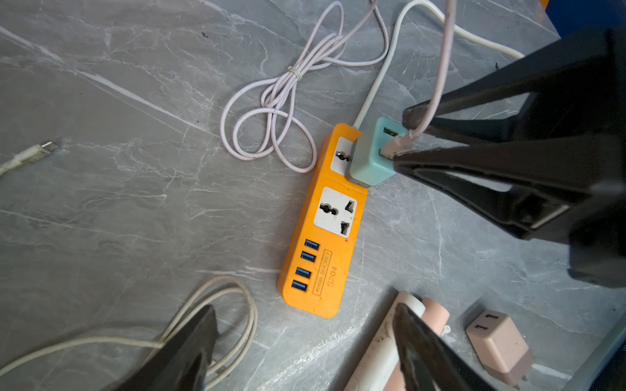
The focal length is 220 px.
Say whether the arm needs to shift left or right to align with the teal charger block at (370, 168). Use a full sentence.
Aligning the TCP with the teal charger block at (370, 168) requires a shift to the right.
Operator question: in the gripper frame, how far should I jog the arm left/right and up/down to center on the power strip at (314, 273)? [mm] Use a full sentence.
The in-plane displacement from the gripper axis to the power strip at (314, 273) amounts to 6 millimeters right and 47 millimeters down.
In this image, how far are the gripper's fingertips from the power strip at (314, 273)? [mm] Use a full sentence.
The power strip at (314, 273) lies roughly 82 millimeters from the fingertips.
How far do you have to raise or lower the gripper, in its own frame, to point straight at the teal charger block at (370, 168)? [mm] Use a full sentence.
The up/down offset of the teal charger block at (370, 168) from the tool axis, in the gripper's own frame, is 26 millimeters up.
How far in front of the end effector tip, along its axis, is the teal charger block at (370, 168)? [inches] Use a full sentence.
Along the gripper's pointing direction, the teal charger block at (370, 168) lies ahead of the fingertips by 4 inches.
